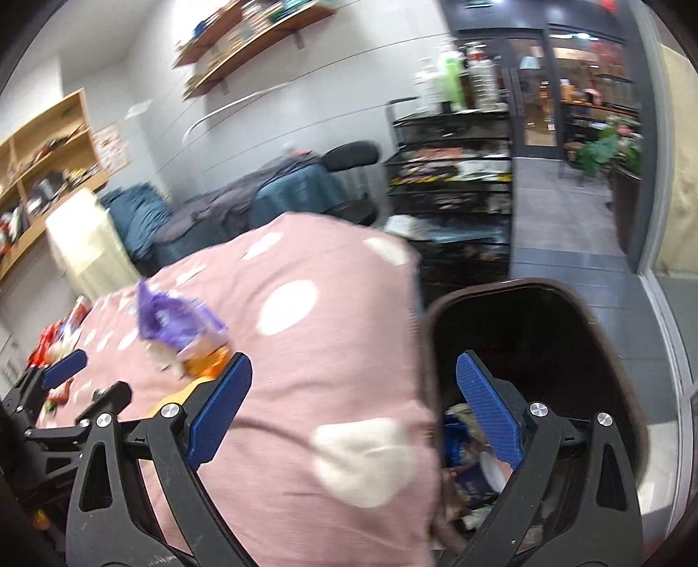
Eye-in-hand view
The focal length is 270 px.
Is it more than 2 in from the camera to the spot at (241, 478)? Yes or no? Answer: yes
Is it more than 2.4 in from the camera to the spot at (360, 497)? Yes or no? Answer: yes
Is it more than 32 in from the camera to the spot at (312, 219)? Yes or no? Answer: no
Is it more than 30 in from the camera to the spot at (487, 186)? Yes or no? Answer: no
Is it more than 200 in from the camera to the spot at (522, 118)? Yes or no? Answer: no
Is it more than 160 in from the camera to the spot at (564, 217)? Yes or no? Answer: no
